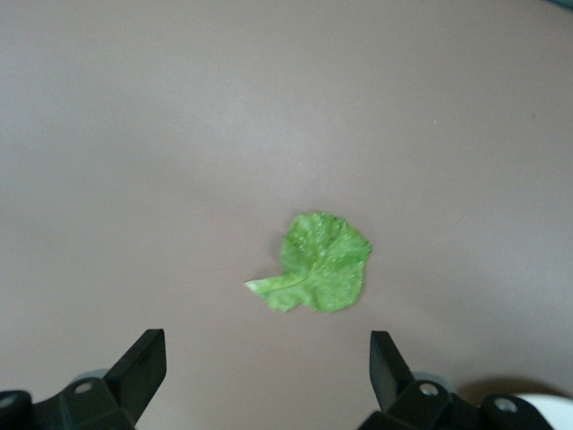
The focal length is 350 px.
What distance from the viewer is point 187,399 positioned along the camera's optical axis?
0.506 meters

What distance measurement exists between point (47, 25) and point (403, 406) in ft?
2.278

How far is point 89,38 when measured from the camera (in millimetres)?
520

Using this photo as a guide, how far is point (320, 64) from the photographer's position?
447mm

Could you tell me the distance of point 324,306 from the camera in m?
0.452

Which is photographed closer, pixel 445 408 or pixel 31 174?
pixel 445 408

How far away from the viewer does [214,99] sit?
1.576 ft

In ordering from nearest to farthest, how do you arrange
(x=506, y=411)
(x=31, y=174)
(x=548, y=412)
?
(x=506, y=411), (x=548, y=412), (x=31, y=174)

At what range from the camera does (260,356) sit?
480 mm

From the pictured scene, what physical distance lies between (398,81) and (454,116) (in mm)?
80

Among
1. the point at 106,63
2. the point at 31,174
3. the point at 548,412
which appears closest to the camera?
the point at 548,412

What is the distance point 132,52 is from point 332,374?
538 mm

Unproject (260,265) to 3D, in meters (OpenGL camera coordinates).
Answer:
(-0.039, -0.064, -0.475)

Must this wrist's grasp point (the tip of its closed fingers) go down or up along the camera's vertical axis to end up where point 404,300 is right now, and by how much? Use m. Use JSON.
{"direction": "down", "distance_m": 0.041}

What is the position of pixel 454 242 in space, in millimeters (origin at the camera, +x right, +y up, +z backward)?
(201, -29, -420)

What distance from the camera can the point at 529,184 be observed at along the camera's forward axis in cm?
40.0

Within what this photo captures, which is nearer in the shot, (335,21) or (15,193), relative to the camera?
(335,21)

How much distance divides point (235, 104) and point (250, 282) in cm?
24.5

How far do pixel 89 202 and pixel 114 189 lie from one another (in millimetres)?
48

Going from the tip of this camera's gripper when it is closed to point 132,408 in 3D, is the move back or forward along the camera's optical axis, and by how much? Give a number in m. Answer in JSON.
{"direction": "back", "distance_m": 0.044}

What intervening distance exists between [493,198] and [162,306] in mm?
467

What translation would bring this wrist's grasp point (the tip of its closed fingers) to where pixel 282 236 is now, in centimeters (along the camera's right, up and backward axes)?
(0.1, 3.9, -30.3)

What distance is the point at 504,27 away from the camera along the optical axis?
0.400m

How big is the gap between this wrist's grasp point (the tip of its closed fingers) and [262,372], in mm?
350

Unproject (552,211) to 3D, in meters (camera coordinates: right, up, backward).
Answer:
(0.304, 0.008, -0.396)

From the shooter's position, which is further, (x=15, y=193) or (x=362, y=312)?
(x=15, y=193)

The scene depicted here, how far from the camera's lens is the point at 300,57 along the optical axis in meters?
0.452
